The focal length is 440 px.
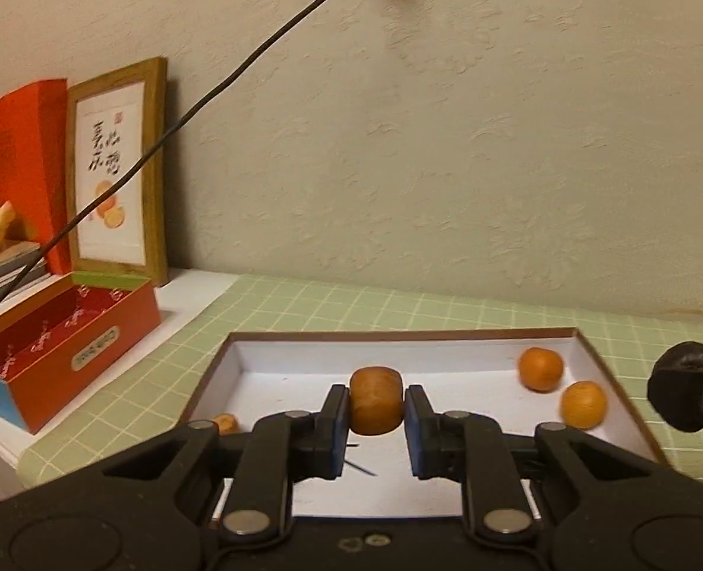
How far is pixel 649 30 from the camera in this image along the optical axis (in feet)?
1.201

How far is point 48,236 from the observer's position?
68.7 centimetres

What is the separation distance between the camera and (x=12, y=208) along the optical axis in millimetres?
704

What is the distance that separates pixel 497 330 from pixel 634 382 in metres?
0.154

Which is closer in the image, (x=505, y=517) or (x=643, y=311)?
(x=505, y=517)

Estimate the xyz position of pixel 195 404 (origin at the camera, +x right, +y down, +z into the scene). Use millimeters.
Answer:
(-121, 90, 318)

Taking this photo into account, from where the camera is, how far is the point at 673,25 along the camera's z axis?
35.0 centimetres

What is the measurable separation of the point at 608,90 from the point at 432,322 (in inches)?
13.66

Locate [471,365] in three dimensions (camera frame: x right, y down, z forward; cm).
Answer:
(11.1, 7.5, 39.7)

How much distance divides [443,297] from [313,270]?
7.76 inches

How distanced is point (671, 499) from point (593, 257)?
513 millimetres

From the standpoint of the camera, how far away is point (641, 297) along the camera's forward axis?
0.490m

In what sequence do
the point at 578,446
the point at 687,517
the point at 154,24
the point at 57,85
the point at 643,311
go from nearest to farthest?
the point at 687,517 → the point at 578,446 → the point at 643,311 → the point at 154,24 → the point at 57,85

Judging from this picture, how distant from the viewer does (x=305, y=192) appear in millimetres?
597

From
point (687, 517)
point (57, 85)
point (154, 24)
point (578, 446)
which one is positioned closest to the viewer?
point (687, 517)

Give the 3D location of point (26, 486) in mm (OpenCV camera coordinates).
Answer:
(-287, 172, 279)

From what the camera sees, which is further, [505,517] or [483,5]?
[483,5]

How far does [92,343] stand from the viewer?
0.408m

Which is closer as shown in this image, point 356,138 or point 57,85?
point 356,138

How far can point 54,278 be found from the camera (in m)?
0.698

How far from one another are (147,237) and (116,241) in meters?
0.082

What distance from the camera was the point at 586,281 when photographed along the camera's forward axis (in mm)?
511

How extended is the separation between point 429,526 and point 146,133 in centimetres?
66.0
